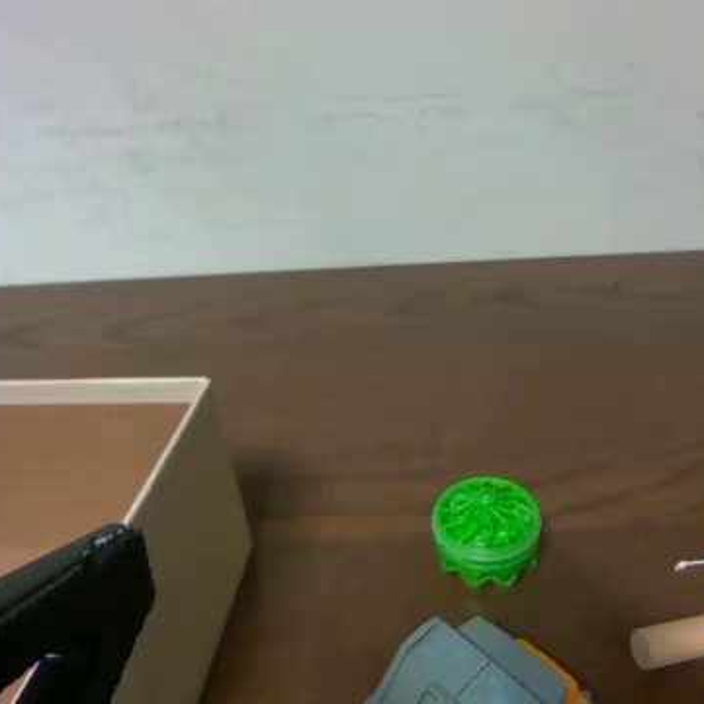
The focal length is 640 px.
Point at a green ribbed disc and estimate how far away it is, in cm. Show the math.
Pixel: (487, 515)
Endpoints: (434, 537), (541, 525)
Span in pixels = √((541 - 434)² + (537 - 525)²) = 108 px
True span ≈ 4.9 cm
Depth = focal length × true span / span in pixels = 640 × 4.9 / 108 = 29.0 cm
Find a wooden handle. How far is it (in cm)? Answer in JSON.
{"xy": [701, 636], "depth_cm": 25.3}
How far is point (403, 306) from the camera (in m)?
0.541
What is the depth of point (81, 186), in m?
0.564
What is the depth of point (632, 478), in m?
0.354
